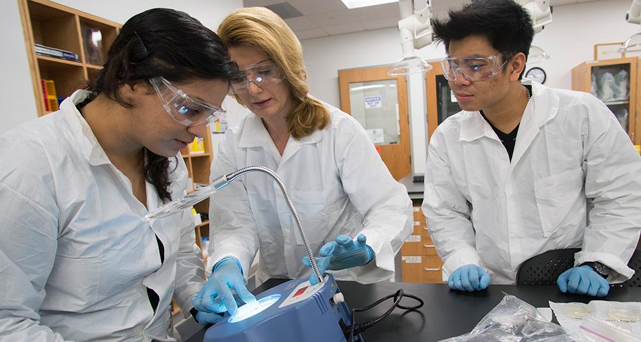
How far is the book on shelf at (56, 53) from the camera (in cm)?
233.8
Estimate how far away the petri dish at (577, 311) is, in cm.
88.7
